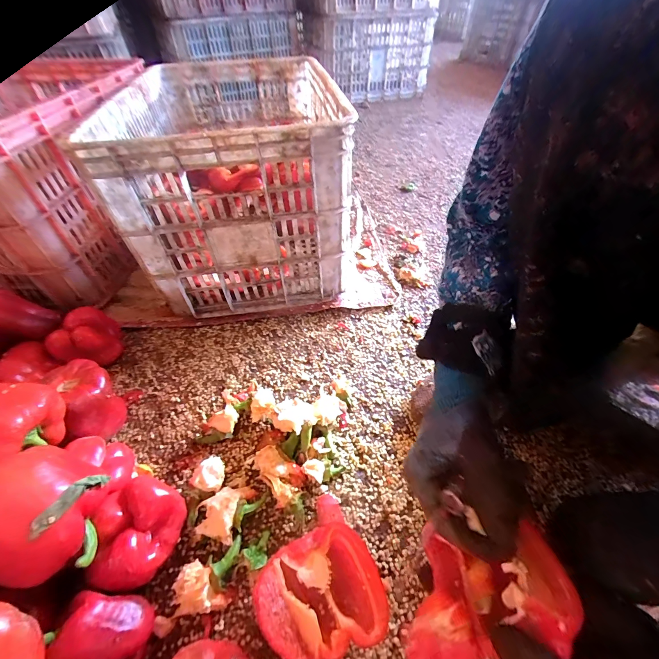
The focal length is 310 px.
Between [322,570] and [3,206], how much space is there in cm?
60.4

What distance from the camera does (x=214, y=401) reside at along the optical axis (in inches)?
18.72

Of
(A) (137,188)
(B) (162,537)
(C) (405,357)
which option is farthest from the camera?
(C) (405,357)

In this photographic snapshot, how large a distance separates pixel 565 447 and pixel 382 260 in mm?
451

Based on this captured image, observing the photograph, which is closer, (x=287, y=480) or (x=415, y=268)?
(x=287, y=480)

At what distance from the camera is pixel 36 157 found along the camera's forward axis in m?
0.45

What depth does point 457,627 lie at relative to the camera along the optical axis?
22.6cm

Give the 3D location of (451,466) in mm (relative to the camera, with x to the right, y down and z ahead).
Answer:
(93, 105, 240)

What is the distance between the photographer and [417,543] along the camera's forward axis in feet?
1.17

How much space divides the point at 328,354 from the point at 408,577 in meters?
0.31

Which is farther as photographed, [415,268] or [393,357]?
[415,268]

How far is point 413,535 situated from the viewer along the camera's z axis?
0.36 m

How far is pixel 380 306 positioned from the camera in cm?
59.3

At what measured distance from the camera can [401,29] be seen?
1318 millimetres

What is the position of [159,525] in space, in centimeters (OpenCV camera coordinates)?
(-17.9, 20.6, 33.0)

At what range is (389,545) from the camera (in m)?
0.36

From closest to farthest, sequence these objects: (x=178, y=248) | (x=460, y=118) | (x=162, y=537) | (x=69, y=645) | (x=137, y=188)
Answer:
(x=69, y=645), (x=162, y=537), (x=137, y=188), (x=178, y=248), (x=460, y=118)

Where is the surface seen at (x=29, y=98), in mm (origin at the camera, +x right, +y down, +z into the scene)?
(-702, -540, 733)

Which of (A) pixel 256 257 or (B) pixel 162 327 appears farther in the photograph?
(B) pixel 162 327

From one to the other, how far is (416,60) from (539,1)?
3.082 feet

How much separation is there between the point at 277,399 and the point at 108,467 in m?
0.22

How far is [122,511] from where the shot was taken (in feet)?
1.06

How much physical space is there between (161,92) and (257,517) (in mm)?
853
